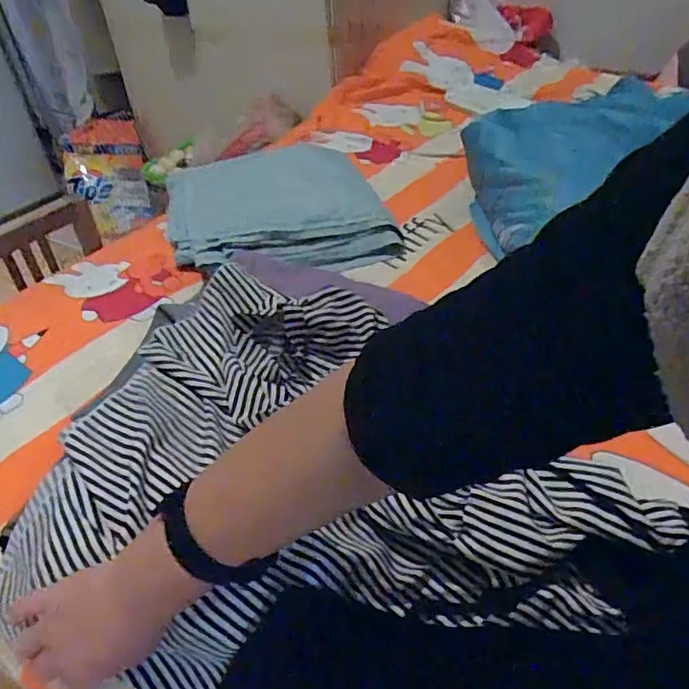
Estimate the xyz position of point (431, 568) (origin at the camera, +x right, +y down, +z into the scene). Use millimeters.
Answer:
(73, 189, 482)

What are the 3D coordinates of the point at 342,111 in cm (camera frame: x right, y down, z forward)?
(-0.6, -54.3, 133.7)

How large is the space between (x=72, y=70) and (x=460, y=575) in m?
2.153

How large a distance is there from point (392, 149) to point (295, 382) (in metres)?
0.696

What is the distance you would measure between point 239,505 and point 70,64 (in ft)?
6.956

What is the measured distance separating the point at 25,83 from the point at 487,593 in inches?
93.54

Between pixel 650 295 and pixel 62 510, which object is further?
pixel 62 510

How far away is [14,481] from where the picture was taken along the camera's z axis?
0.612 m

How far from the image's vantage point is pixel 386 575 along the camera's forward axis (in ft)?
1.536

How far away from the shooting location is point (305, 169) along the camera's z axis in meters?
0.977

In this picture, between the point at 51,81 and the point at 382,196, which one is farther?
the point at 51,81

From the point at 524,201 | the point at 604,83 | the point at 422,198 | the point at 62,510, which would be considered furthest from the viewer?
the point at 604,83

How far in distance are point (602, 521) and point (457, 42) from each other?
1158 millimetres

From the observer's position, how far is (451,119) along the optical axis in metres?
1.238

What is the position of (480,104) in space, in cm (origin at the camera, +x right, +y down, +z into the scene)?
(29.9, -52.9, 126.1)

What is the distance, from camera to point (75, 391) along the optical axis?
2.223ft

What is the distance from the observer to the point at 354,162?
1078 millimetres

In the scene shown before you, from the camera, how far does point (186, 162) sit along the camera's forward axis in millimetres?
1480

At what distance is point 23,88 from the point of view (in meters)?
2.076

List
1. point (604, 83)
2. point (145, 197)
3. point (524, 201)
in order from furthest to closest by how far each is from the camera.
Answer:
point (145, 197)
point (604, 83)
point (524, 201)

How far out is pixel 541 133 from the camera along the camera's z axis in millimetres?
852

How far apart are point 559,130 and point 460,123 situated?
428mm

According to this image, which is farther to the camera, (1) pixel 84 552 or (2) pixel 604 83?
(2) pixel 604 83
